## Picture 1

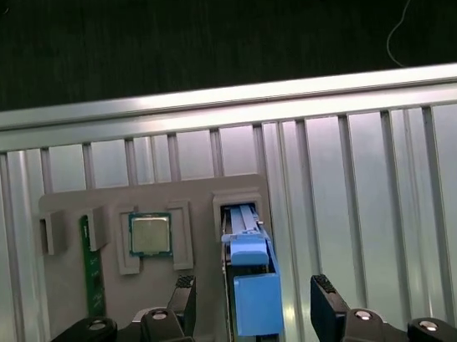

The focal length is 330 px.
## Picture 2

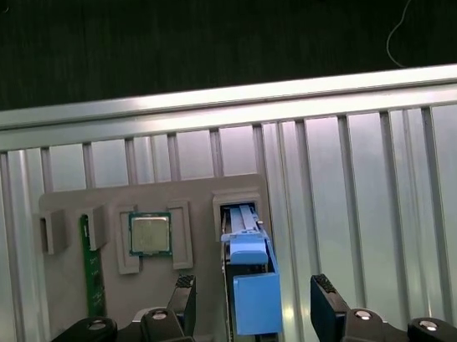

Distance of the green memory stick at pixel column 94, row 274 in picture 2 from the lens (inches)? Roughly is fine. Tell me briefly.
Estimated at 11 inches.
